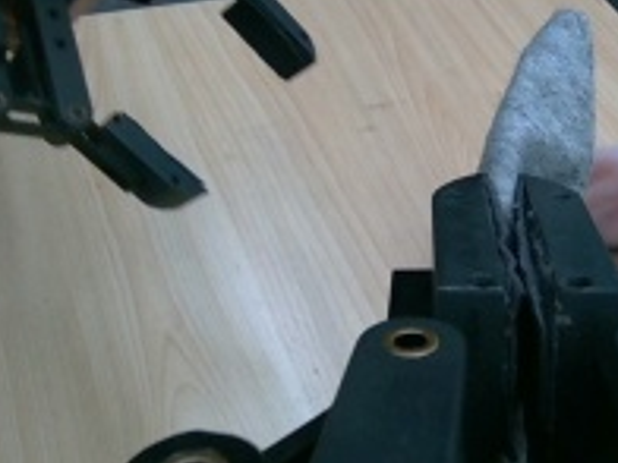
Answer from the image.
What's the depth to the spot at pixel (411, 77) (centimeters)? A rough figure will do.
about 53 centimeters
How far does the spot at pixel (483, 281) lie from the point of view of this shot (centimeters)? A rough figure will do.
about 8 centimeters
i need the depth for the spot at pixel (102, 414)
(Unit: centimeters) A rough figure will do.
about 37 centimeters
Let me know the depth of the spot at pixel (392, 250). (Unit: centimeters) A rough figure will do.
about 43 centimeters
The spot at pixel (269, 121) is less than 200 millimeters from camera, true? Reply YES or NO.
NO
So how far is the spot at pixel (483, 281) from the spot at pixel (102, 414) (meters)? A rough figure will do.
about 0.32 meters
